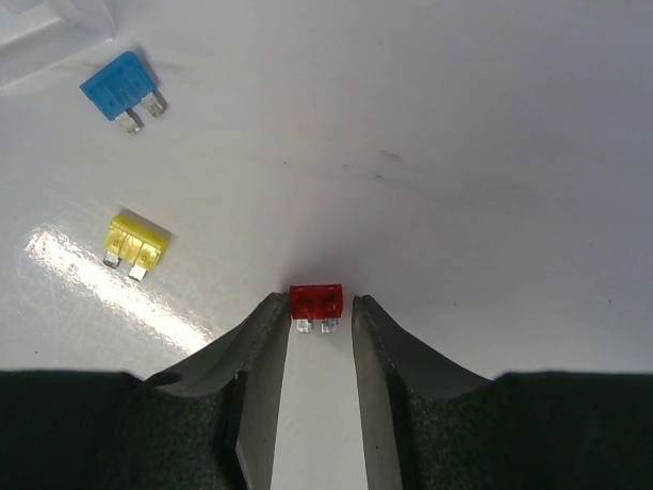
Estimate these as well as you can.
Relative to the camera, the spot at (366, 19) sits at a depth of 12.2 centimeters.
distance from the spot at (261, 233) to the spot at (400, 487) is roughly 9.3 centimeters
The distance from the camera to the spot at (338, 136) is 13.3 centimeters.
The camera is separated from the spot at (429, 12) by 12.2 centimeters.
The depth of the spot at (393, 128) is 13.2 centimeters.
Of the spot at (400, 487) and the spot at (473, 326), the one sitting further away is the spot at (473, 326).
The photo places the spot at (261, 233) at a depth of 14.3 centimeters.
